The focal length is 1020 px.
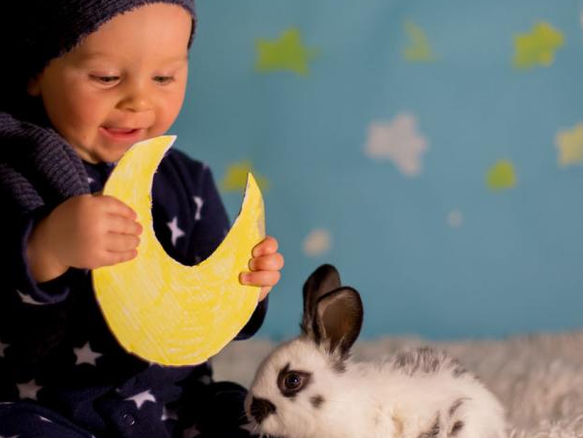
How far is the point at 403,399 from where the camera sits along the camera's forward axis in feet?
3.34

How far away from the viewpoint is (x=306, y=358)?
1018mm

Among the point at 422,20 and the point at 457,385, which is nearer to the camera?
the point at 457,385

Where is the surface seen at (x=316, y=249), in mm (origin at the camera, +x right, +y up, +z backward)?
(47, -58, -1965)

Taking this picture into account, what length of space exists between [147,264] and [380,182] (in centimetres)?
107

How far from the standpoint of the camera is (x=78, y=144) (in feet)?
3.47

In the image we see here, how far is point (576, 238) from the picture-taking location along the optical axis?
2027mm

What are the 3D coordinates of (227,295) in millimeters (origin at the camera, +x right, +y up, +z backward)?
(-63, -75, -1007)

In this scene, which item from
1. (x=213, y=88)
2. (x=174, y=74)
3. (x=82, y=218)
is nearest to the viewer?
(x=82, y=218)

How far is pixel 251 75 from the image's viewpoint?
1902 millimetres

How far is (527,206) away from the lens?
201cm

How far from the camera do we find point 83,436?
1009mm

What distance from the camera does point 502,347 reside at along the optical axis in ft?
5.87

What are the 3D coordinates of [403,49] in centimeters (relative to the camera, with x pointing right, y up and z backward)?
(21, 32, -193)

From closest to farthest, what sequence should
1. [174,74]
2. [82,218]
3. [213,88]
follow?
[82,218] → [174,74] → [213,88]

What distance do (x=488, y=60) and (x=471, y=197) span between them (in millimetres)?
265

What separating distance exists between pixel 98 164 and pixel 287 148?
869mm

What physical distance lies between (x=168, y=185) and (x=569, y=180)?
42.5 inches

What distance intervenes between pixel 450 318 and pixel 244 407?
102cm

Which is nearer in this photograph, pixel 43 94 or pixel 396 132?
pixel 43 94

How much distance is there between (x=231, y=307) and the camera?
1009 millimetres

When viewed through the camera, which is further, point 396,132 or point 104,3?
point 396,132

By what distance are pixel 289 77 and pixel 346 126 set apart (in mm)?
144
